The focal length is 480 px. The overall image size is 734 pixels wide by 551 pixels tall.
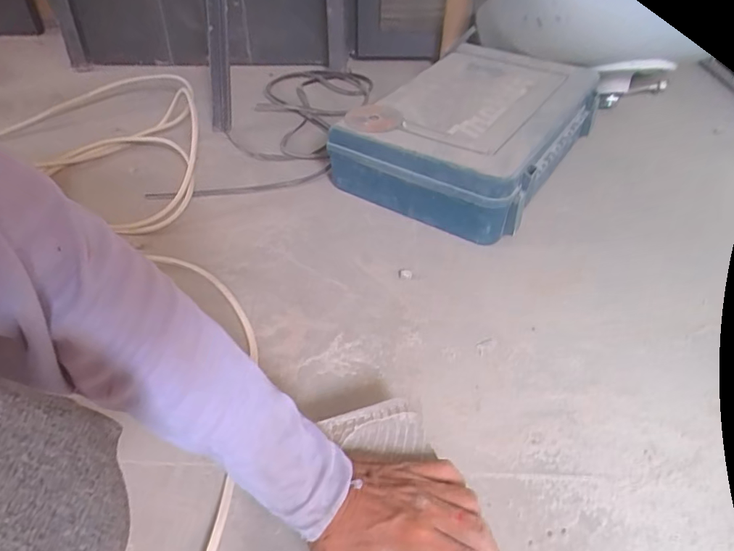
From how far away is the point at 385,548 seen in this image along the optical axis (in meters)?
0.33

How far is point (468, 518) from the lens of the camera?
1.159ft

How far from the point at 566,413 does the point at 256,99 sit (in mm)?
882

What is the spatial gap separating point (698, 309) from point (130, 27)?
125.5 cm

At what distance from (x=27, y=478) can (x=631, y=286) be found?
66.2cm

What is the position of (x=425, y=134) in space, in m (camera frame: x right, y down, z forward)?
(0.089, -0.214, 0.730)

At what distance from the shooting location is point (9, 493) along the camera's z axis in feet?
0.46

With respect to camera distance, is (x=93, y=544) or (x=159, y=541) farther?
(x=159, y=541)

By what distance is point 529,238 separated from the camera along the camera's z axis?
0.71 m

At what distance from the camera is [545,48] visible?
959 millimetres

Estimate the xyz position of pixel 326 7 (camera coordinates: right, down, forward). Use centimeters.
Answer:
(-9.5, -63.1, 113.0)

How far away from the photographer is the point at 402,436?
43.2 cm

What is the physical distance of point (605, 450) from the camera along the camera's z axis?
18.65 inches

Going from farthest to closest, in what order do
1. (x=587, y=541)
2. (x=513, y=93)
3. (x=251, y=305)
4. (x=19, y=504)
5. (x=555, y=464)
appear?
(x=513, y=93) → (x=251, y=305) → (x=555, y=464) → (x=587, y=541) → (x=19, y=504)

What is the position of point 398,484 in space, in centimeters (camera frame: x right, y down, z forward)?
(2.4, 15.9, 36.5)

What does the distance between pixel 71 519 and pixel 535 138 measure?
70.7 cm

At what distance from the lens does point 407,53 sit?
1205 millimetres

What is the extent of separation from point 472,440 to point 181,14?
45.21 inches

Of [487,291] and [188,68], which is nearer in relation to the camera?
[487,291]

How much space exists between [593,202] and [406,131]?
12.83 inches

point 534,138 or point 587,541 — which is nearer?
point 587,541

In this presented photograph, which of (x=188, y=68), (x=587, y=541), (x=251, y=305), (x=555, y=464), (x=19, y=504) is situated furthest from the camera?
(x=188, y=68)

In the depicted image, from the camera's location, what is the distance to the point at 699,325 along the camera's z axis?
58.5cm
